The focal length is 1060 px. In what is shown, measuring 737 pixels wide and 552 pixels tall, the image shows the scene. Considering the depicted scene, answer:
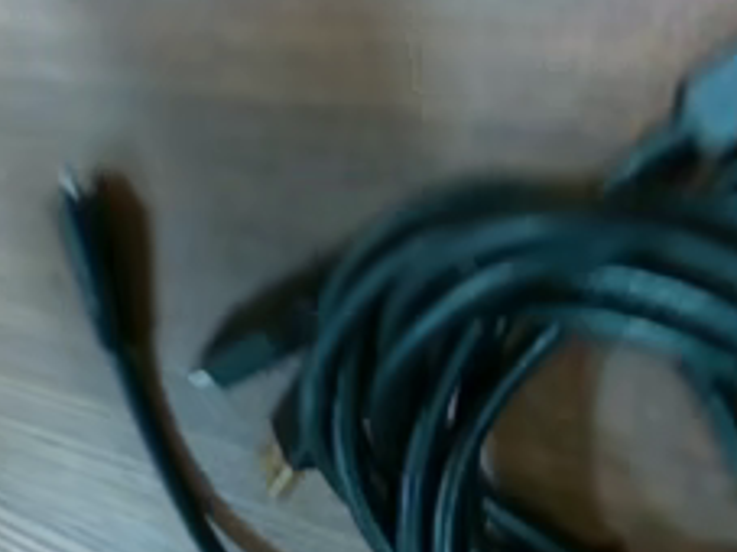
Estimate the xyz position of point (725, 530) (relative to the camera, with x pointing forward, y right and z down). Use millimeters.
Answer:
(192, 62, 45)

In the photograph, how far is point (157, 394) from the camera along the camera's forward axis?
24.8 cm

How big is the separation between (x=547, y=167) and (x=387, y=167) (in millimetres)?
31

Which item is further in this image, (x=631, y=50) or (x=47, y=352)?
(x=47, y=352)

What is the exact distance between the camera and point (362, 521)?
7.74 inches

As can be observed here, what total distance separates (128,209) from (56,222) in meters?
0.024

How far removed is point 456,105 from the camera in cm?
20.0

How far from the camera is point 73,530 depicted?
0.893 ft

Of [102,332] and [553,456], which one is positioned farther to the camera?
[102,332]

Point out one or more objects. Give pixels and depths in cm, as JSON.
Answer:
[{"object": "coil", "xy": [670, 475], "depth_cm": 19.5}]

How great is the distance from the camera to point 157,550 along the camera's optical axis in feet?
0.849

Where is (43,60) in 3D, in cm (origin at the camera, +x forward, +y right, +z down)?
(24.5, -7.7, -5.1)

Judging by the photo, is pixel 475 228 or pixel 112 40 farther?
pixel 112 40

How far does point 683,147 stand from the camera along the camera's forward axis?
0.592 ft

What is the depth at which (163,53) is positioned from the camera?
0.749ft

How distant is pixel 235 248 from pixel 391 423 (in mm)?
62

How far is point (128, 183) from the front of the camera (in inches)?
9.43

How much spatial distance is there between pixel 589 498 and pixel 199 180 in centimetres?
10.4
